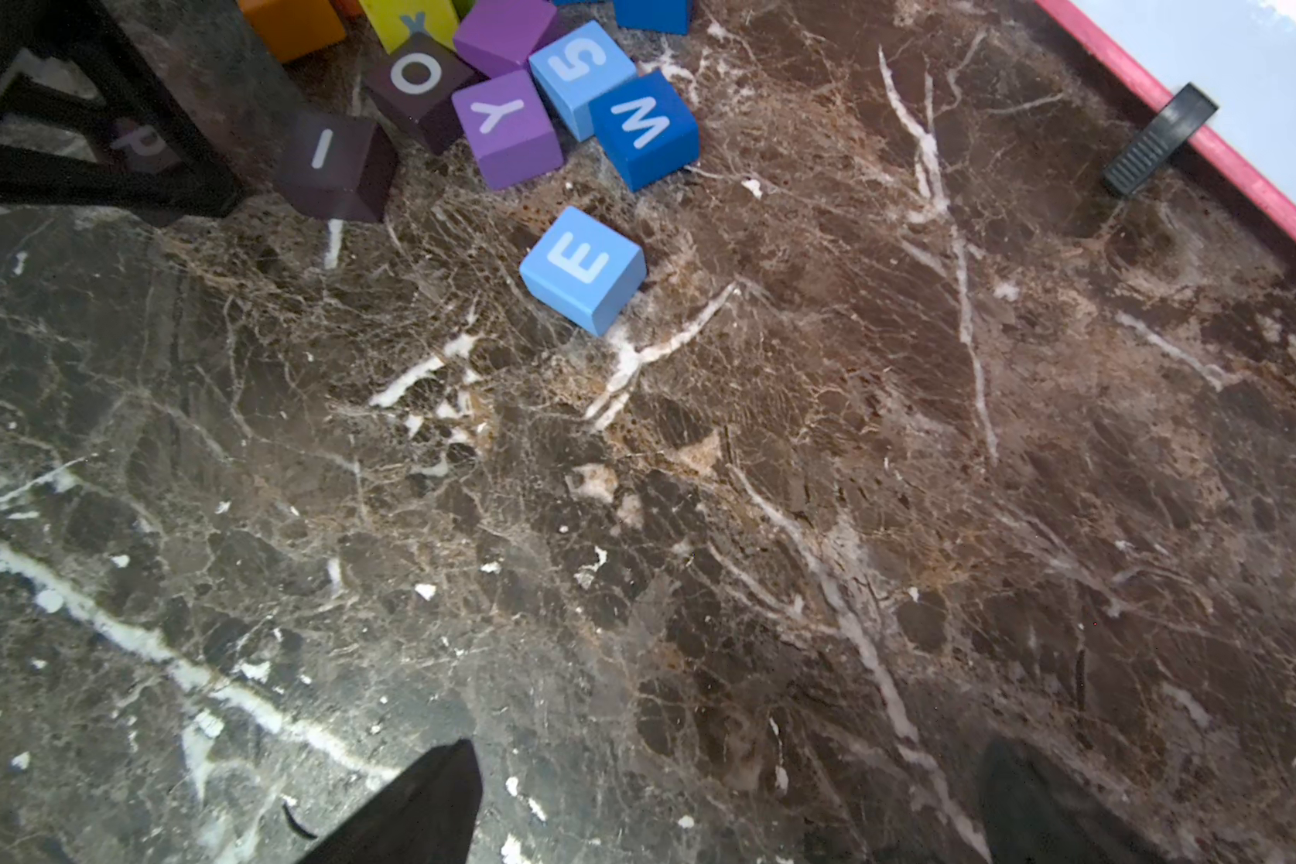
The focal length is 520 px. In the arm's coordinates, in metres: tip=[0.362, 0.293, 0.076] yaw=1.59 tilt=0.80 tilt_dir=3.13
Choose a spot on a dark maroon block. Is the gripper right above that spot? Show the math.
Dark maroon block: at (420, 75)
Where the gripper would land: (714, 735)
Gap right in the picture ≈ -0.112 m
Gap up in the picture ≈ 0.208 m
Picture right, in the arm's axes = (cos(yaw), sin(yaw)) = (cos(1.59), sin(1.59)) = (-0.019, 1.000)
Picture up, in the arm's axes = (-sin(yaw), cos(yaw)) = (-1.000, -0.019)
Move = gap right · picture right + gap up · picture up = -0.112 · (-0.019, 1.000) + 0.208 · (-1.000, -0.019) = (-0.206, -0.116) m
New position = tip + move = (0.362, 0.293) + (-0.206, -0.116) = (0.156, 0.177) m
Length of the move = √((-0.206)² + (-0.116)²) = 0.236 m
Lined up (within 0.02 m)? 0.236 ≥ 0.02, so no
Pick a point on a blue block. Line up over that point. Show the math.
Blue block: at (580, 66)
Where the gripper would land: (714, 735)
Gap right in the picture ≈ -0.054 m
Gap up in the picture ≈ 0.215 m
Picture right, in the arm's axes = (cos(yaw), sin(yaw)) = (cos(1.59), sin(1.59)) = (-0.019, 1.000)
Picture up, in the arm's axes = (-sin(yaw), cos(yaw)) = (-1.000, -0.019)
Move = gap right · picture right + gap up · picture up = -0.054 · (-0.019, 1.000) + 0.215 · (-1.000, -0.019) = (-0.214, -0.058) m
New position = tip + move = (0.362, 0.293) + (-0.214, -0.058) = (0.148, 0.235) m
Length of the move = √((-0.214)² + (-0.058)²) = 0.222 m
Lined up before moving (within 0.02 m)? 0.222 ≥ 0.02, so no
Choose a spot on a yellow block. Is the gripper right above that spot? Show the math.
Yellow block: at (394, 30)
Where the gripper would land: (714, 735)
Gap right in the picture ≈ -0.123 m
Gap up in the picture ≈ 0.225 m
Picture right, in the arm's axes = (cos(yaw), sin(yaw)) = (cos(1.59), sin(1.59)) = (-0.019, 1.000)
Picture up, in the arm's axes = (-sin(yaw), cos(yaw)) = (-1.000, -0.019)
Move = gap right · picture right + gap up · picture up = -0.123 · (-0.019, 1.000) + 0.225 · (-1.000, -0.019) = (-0.223, -0.127) m
New position = tip + move = (0.362, 0.293) + (-0.223, -0.127) = (0.139, 0.166) m
Length of the move = √((-0.223)² + (-0.127)²) = 0.257 m
Lined up (within 0.02 m)? 0.257 ≥ 0.02, so no
